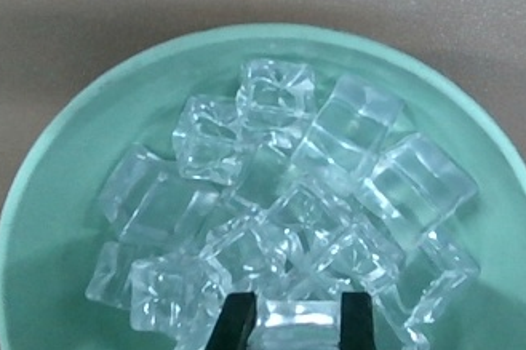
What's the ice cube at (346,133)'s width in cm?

1.8 cm

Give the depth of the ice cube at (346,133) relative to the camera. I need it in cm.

16.3 cm

